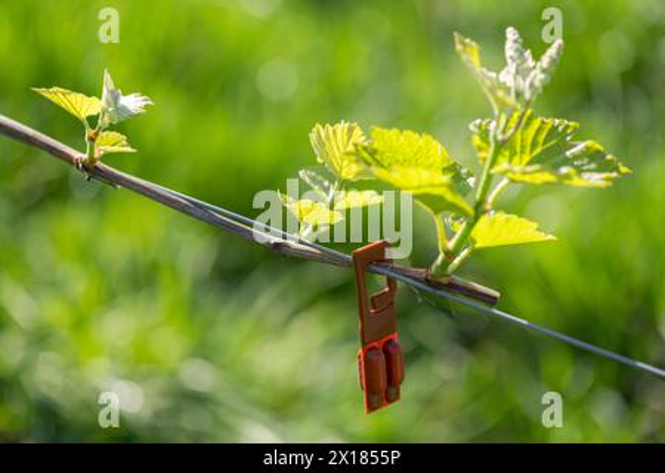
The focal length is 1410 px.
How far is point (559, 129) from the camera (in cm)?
61.1
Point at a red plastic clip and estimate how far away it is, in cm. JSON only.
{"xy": [377, 334], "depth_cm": 70.9}
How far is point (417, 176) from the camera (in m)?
0.578
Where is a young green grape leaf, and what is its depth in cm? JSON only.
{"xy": [548, 154], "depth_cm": 60.6}
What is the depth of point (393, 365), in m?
0.703
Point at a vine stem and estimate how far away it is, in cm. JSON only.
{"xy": [476, 215], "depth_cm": 60.5}
